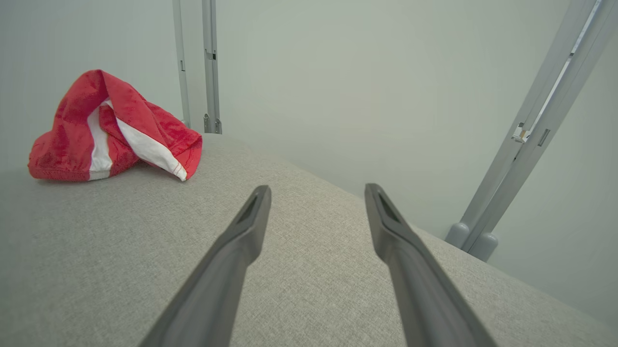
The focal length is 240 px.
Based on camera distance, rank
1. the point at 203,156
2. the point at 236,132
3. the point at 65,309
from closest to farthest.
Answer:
the point at 65,309 < the point at 203,156 < the point at 236,132

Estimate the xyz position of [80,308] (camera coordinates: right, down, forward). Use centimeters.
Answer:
(-16.7, 10.0, 16.6)

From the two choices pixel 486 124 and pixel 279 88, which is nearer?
pixel 486 124

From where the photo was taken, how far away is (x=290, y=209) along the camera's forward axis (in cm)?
30.9

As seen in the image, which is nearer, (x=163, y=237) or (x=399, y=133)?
(x=163, y=237)

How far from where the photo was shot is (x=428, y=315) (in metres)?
0.06

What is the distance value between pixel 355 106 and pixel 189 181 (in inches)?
17.92

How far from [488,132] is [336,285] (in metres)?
0.48

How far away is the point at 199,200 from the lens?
30.5 centimetres

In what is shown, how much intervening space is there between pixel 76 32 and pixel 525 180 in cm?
110.1

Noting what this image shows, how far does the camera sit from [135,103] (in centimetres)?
30.3

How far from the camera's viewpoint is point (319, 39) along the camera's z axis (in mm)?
628

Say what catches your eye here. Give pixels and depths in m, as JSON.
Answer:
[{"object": "slanted post", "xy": [531, 140], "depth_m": 0.442}, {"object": "garment", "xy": [111, 130], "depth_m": 0.311}]

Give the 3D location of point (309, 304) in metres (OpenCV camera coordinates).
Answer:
(0.002, 0.109, 0.196)

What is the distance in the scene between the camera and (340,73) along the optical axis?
2.048 feet

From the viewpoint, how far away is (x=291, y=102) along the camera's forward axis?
747mm

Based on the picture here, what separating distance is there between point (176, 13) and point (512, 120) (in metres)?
0.97

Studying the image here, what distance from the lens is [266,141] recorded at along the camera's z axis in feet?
2.80
